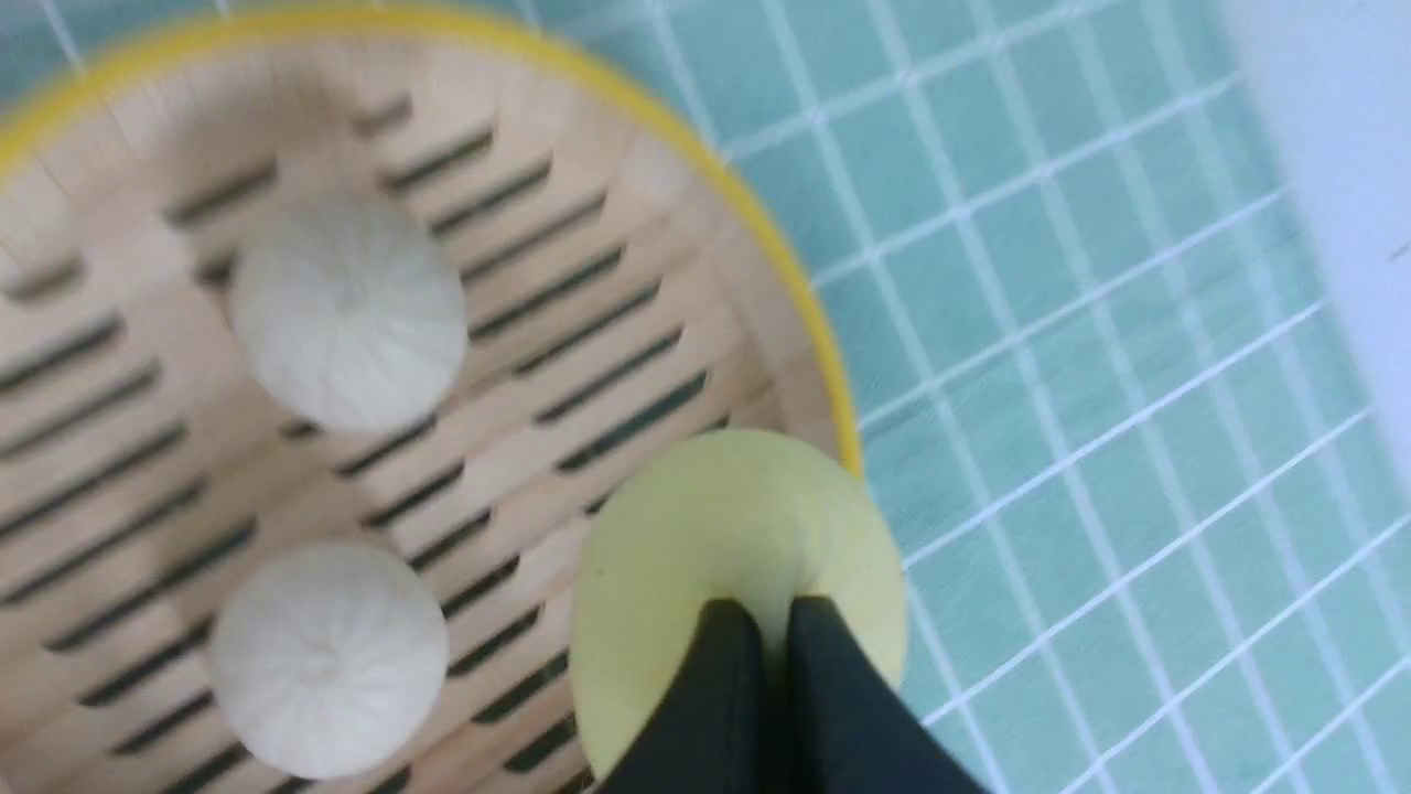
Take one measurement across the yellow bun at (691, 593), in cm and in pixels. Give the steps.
Physical size ~ 4.2 cm
Endpoints: (573, 630), (889, 532)
Size in pixels = sqrt((889 - 573)**2 + (630 - 532)**2) = 331 px
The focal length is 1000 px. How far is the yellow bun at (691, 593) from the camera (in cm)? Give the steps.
Distance = focal length * physical size / size in pixels = 1000 * 4.2 / 331 = 12.7 cm
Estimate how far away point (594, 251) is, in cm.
26.6
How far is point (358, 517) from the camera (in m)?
0.241
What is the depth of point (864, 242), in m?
0.326
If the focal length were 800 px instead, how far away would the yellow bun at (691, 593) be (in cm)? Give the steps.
Distance = focal length * physical size / size in pixels = 800 * 4.2 / 331 = 10.2 cm
